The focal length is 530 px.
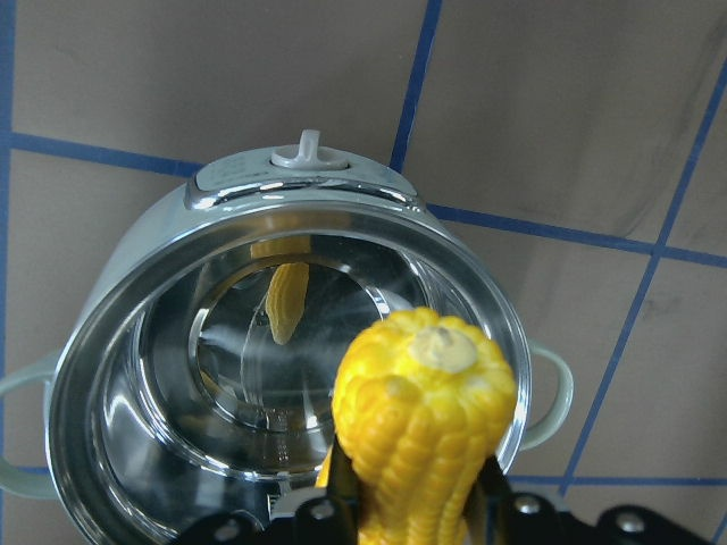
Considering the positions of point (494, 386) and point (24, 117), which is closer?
point (494, 386)

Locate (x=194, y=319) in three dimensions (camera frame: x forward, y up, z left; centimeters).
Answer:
(31.7, -2.9, 10.5)

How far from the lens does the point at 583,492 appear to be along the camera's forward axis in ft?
1.73

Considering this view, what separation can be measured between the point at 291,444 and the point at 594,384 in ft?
0.95

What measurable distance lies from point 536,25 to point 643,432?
39.5cm

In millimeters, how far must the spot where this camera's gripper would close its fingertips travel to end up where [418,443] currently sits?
49

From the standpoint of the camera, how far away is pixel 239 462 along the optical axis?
333 millimetres

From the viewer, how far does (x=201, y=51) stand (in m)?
0.33

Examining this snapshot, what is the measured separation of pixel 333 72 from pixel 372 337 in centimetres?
26.0

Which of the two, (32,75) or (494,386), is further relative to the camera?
(32,75)

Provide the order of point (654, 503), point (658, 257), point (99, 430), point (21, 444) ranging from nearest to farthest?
point (99, 430)
point (21, 444)
point (658, 257)
point (654, 503)

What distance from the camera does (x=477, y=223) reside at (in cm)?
40.4

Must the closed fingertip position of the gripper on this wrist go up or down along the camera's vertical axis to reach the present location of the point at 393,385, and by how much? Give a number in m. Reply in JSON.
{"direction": "up", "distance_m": 0.033}

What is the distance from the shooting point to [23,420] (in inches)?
14.74

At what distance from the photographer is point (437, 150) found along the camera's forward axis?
37.9 centimetres

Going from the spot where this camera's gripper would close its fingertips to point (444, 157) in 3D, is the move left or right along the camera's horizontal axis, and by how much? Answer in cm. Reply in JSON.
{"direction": "right", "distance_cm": 4.3}

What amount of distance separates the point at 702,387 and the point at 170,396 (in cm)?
49.3

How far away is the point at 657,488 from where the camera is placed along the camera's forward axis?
0.55m

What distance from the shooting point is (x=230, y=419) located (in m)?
0.34

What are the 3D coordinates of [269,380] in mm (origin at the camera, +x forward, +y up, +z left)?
(354, -74, 66)

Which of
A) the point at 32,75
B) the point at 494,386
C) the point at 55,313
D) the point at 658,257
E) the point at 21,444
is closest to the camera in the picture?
the point at 494,386

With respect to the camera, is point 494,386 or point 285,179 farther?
point 285,179

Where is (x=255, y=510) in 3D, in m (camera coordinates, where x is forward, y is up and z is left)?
(0.319, -0.145, 0.069)

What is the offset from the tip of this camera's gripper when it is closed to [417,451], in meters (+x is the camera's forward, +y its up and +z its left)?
(-0.045, 0.019, 0.001)

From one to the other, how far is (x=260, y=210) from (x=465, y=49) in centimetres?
21.3

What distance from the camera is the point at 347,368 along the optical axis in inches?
5.16

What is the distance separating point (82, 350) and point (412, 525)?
0.533 ft
